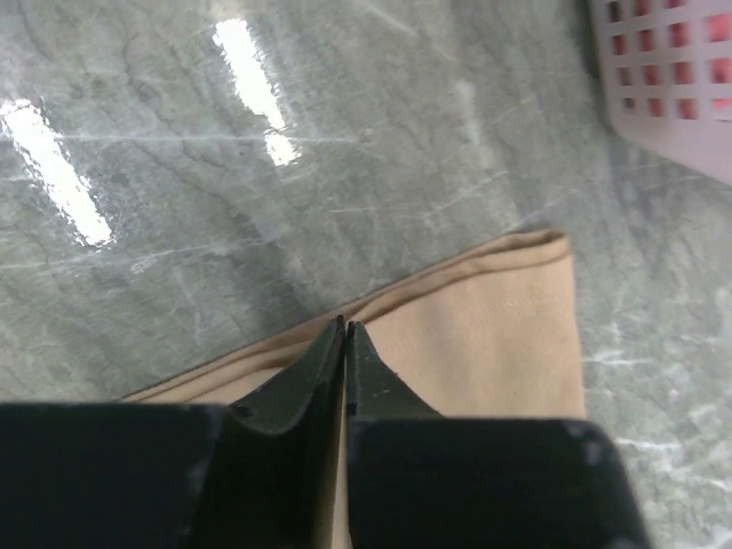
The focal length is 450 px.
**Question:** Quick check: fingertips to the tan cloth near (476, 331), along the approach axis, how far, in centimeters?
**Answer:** 2.1 centimeters

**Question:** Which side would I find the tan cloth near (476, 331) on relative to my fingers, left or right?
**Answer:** Right

